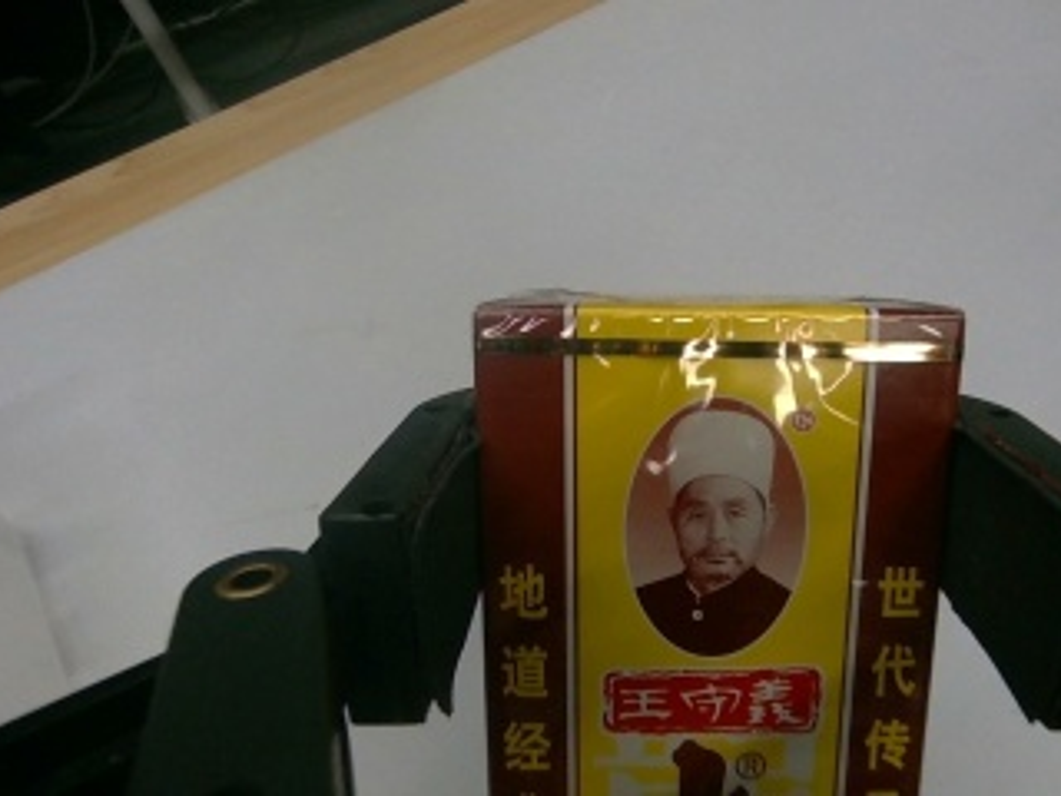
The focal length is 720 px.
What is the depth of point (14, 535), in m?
0.222
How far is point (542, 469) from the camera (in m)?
0.084
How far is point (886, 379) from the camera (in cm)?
8.3
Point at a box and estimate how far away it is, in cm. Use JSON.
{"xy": [717, 432], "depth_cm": 8.3}
